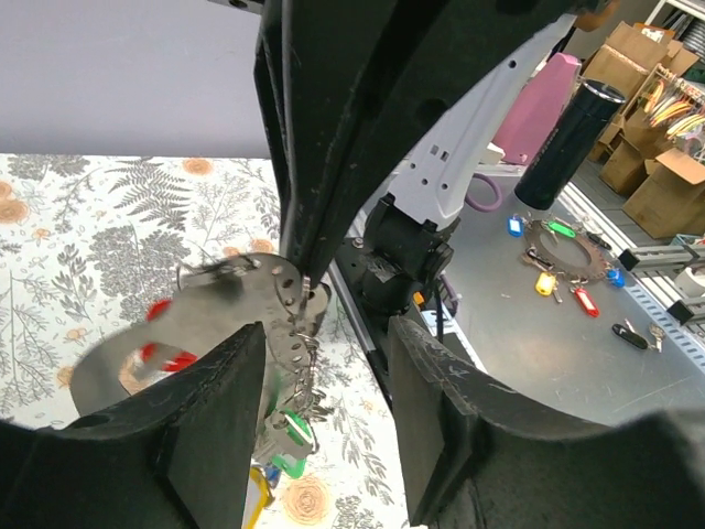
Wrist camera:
> Could you check if point (239, 45) is closer to the camera than 0.3 metres?
no
> Could you check if point (665, 105) is closer to the camera than 2 metres?
no
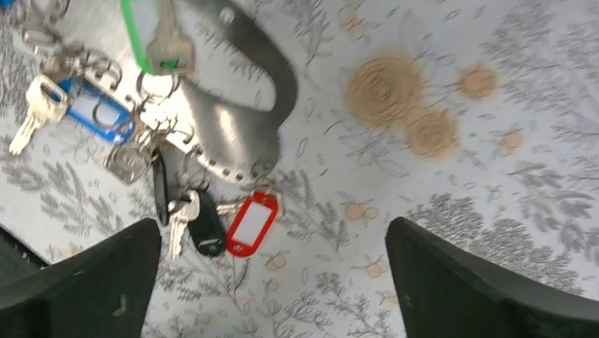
> Could you check if point (585, 296) is closer to the camera than 0.15 metres?
no
> Could you check if point (307, 89) is closer to the camera than 0.46 metres?
yes
